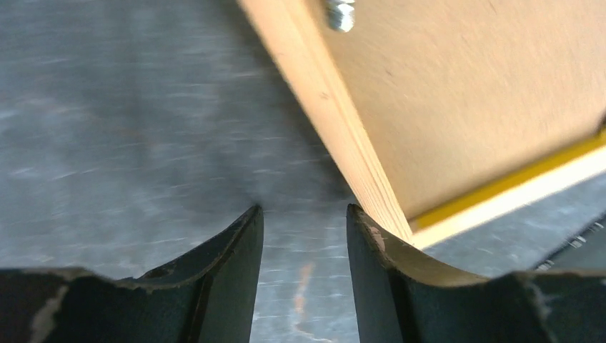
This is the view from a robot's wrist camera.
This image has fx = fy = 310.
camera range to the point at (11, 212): 13 centimeters
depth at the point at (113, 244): 15 centimeters
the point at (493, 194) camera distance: 16 centimeters
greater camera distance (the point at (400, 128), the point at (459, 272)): the point at (400, 128)
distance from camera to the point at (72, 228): 14 centimeters
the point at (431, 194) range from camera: 16 centimeters
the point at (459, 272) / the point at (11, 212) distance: 17 centimeters
